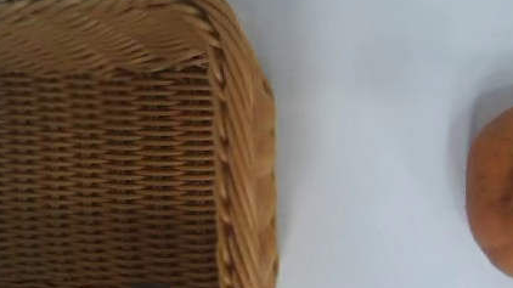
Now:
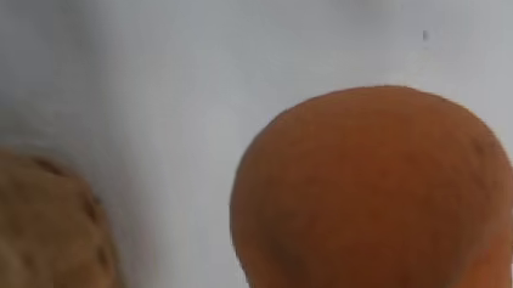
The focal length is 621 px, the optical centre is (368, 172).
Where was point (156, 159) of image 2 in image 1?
[326, 63]
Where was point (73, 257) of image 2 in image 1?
[265, 123]
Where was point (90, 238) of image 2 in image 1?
[270, 118]
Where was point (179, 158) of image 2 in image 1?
[347, 63]
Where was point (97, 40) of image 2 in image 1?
out of view
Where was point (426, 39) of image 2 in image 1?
out of view
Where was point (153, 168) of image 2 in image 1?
[322, 70]
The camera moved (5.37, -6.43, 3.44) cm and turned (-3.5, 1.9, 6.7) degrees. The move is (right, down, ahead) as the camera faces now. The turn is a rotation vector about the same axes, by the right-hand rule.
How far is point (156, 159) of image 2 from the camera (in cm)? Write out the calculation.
Same point in image 1: (326, 63)
Lens distortion: small
Without the rotation = (326, 63) rotated by (3.5, -1.9, -6.7) degrees = (290, 30)
Disparity in x = 290 − 156 = 134 px
Pixels from centre = 290 − 368 = -78 px
Depth = (focal length × move right − pixels from centre × move ahead) / disparity = (621 × 5.37 − (-78) × 3.44) / 134 = (3334.77 − (-268.32)) / 134 = 3603.09 / 134 = 26.9 cm
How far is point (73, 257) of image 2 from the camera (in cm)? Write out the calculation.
Same point in image 1: (265, 123)
Lens distortion: small
Without the rotation = (265, 123) rotated by (3.5, -1.9, -6.7) degrees = (236, 98)
Disparity in x = 236 − 73 = 163 px
Pixels from centre = 236 − 368 = -132 px
Depth = (focal length × move right − pixels from centre × move ahead) / disparity = (621 × 5.37 − (-132) × 3.44) / 163 = (3334.77 − (-454.08)) / 163 = 3788.85 / 163 = 23.2 cm
